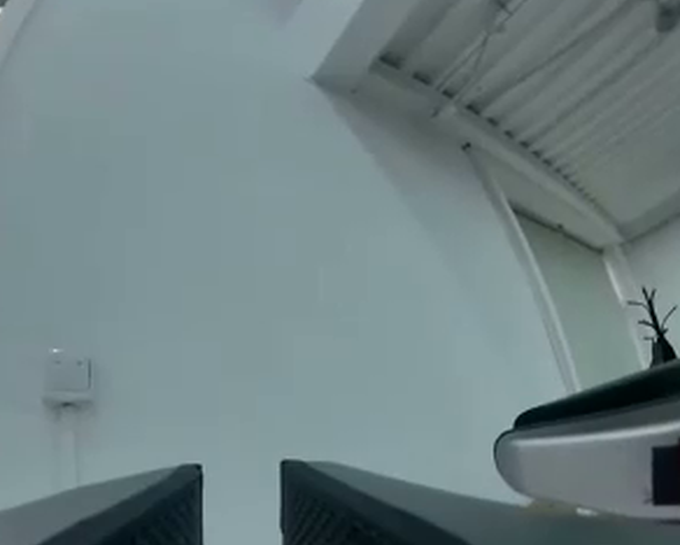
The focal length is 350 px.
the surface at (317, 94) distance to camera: 1.37 m
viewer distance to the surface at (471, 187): 1.85 m
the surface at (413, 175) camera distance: 1.49 m
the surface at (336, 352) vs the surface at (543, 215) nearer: The surface at (336, 352)
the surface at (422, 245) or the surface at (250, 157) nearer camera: The surface at (250, 157)
